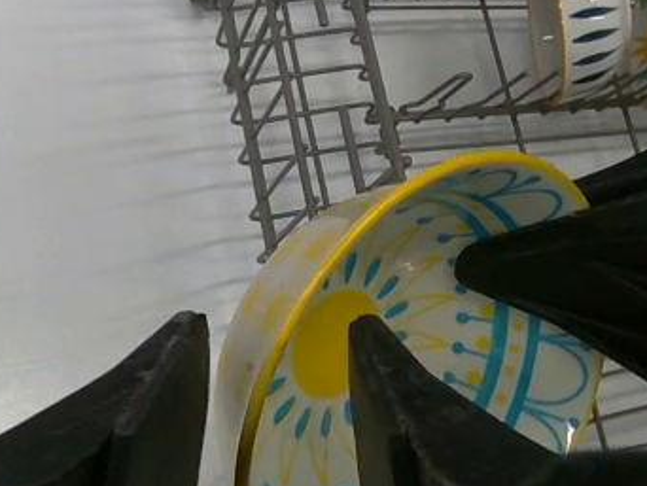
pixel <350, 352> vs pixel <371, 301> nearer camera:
pixel <350, 352>
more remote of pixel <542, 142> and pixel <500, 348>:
pixel <542, 142>
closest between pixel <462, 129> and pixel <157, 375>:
pixel <157, 375>
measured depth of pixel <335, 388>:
202 mm
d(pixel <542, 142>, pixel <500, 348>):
405 mm
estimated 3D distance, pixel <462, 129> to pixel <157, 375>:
494 mm
